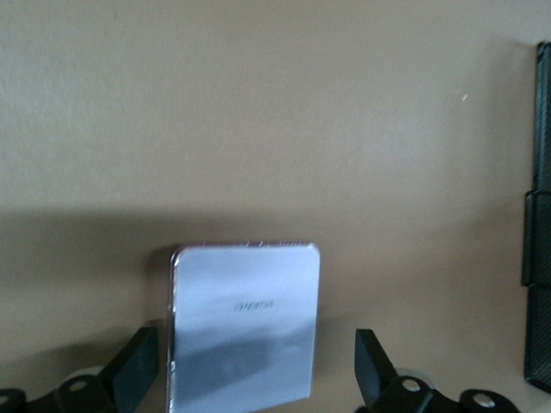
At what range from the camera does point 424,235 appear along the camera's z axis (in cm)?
23.5

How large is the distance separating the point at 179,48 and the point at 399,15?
143mm

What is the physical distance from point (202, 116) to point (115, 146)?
0.040 metres

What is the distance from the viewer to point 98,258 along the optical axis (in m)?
0.138

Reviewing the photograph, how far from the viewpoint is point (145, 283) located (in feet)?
0.484

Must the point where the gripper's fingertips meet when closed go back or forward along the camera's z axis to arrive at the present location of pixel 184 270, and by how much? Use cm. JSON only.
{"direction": "back", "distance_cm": 2.9}

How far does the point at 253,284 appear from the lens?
0.149 metres

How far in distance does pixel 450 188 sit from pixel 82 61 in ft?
0.781

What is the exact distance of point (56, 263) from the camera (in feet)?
0.434

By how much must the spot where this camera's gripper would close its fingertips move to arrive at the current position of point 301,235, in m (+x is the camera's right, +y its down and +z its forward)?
(0.023, -0.048, 0.021)

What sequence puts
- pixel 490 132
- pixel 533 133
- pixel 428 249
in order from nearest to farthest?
pixel 428 249, pixel 490 132, pixel 533 133

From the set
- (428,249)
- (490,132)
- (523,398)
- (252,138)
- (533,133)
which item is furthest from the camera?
(523,398)

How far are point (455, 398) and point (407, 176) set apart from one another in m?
0.189

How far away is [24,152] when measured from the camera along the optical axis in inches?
4.91

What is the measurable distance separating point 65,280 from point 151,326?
0.041 meters

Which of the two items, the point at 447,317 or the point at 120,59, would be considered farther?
the point at 447,317

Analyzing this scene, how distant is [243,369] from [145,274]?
2.40 inches

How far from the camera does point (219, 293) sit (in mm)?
142

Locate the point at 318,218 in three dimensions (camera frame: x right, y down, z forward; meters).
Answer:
(0.023, 0.005, 0.190)

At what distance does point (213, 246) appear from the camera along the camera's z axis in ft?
0.473

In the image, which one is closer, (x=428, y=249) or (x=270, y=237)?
(x=270, y=237)

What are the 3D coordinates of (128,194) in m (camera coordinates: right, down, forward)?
(-0.064, -0.007, 0.143)

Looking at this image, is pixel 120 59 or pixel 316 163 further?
pixel 316 163

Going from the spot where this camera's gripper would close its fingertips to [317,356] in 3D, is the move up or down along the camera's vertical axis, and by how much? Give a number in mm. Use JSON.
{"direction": "down", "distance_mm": 24}

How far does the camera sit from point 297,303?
0.161m

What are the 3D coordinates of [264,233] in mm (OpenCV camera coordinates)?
(-7, 12, 174)

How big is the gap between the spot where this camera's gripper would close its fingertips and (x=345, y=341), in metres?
0.070
